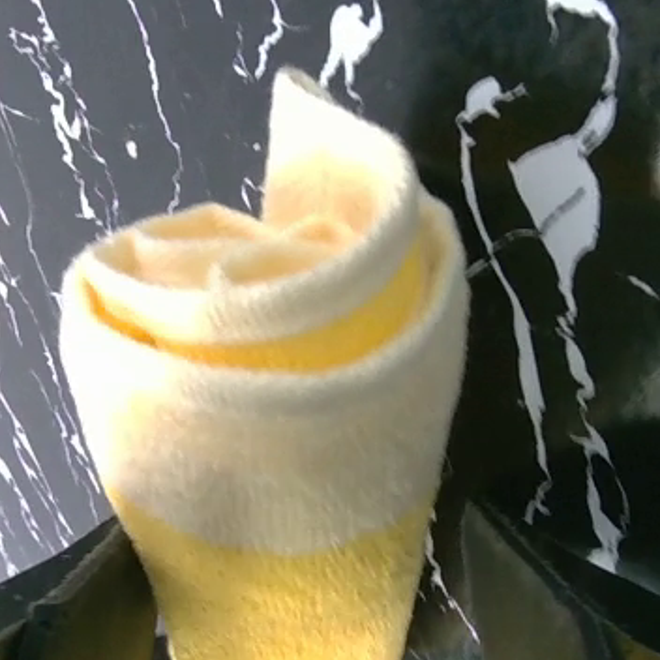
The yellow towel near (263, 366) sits 5.9 cm from the gripper's fingertips.
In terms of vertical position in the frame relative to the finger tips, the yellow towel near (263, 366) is further up.
